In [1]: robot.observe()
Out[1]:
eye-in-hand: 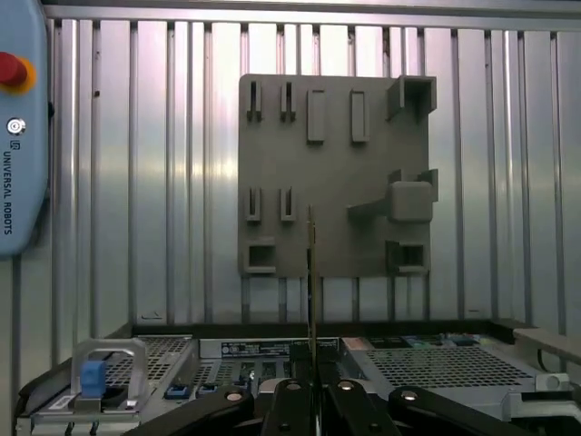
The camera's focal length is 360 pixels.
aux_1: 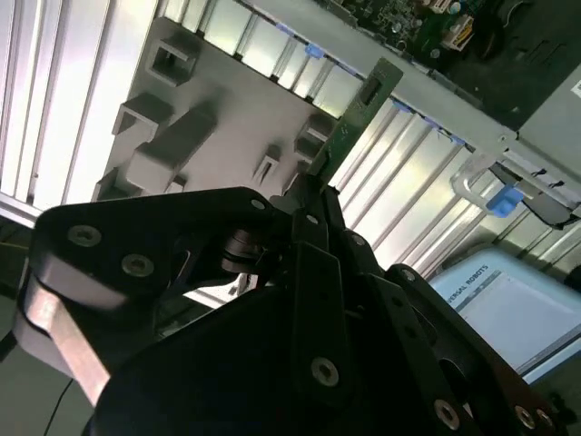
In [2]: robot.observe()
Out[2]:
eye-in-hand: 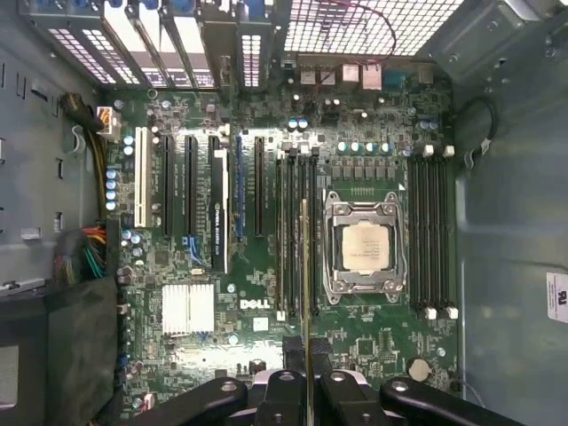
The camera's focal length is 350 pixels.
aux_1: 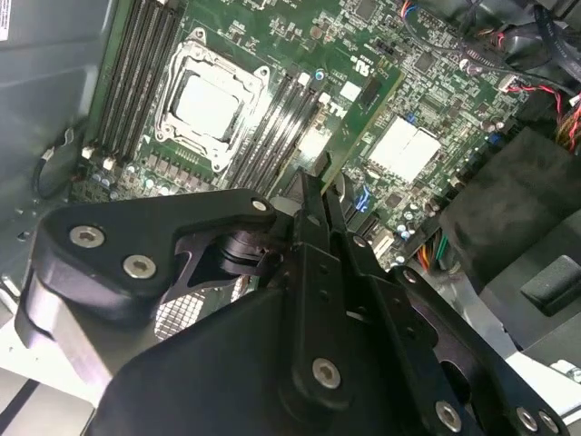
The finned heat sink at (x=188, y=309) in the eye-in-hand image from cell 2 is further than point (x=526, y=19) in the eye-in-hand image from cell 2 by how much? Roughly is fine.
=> ~101 millimetres
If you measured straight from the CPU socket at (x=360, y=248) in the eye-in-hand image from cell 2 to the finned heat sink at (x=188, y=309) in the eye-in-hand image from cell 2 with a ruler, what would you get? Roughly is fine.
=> ~161 millimetres
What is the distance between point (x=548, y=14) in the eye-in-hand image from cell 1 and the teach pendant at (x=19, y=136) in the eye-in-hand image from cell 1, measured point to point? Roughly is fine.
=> ~588 millimetres
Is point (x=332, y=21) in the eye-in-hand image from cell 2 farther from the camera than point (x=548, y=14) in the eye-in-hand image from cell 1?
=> No
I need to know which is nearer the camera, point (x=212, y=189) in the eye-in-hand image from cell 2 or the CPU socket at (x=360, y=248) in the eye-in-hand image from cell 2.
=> Point (x=212, y=189) in the eye-in-hand image from cell 2
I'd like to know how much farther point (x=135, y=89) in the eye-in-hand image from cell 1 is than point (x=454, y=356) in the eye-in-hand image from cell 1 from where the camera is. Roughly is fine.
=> ~76 millimetres
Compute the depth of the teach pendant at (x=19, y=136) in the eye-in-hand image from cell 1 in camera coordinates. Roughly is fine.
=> ~342 millimetres
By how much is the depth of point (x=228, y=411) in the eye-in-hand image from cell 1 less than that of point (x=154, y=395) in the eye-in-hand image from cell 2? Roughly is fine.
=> 207 millimetres
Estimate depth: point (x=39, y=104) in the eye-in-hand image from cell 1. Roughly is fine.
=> ~346 millimetres
